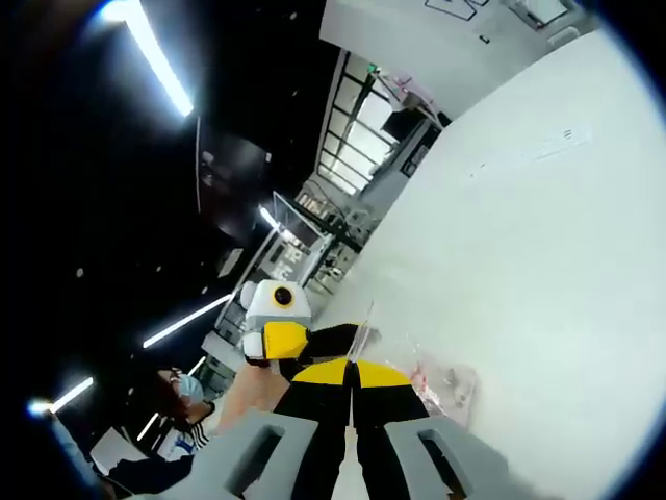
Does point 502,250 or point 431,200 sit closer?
point 502,250

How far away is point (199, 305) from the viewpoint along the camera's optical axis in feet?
13.28

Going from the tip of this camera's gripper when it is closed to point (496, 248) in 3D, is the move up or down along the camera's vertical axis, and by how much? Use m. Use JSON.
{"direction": "up", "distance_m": 0.069}

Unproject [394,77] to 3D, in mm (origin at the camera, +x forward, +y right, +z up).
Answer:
(1871, 573, 2126)

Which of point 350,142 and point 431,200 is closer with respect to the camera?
point 431,200

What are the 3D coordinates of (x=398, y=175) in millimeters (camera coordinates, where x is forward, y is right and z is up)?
(2285, 582, 934)

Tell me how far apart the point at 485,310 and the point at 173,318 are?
14.897 ft

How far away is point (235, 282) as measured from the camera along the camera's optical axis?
17.274 ft

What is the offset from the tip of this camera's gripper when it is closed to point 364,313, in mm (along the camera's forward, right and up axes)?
(349, 30, -65)

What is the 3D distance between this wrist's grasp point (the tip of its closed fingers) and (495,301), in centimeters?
15.7

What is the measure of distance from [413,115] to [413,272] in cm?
302.5

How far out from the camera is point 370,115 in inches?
134.51

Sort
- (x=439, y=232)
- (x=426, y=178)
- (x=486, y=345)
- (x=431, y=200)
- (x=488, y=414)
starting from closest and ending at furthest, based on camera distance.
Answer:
(x=488, y=414) → (x=486, y=345) → (x=439, y=232) → (x=431, y=200) → (x=426, y=178)

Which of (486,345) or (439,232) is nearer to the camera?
(486,345)

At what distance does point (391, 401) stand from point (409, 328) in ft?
0.81

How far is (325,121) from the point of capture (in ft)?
12.98

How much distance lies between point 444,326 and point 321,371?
0.645ft

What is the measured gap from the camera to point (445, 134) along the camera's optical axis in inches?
34.37

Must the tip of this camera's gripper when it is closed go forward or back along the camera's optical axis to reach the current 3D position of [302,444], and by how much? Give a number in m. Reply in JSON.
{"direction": "back", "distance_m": 0.081}

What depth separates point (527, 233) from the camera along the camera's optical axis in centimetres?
18.9

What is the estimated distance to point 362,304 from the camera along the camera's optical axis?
52.0cm

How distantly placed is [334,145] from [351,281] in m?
4.90

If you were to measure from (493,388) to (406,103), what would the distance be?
2.75 meters

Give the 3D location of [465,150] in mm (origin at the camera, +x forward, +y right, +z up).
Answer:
(516, 350, 317)

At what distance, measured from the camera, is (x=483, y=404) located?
0.13m

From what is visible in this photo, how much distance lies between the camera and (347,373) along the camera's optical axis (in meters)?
0.10

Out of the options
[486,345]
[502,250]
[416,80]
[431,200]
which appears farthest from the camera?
[416,80]
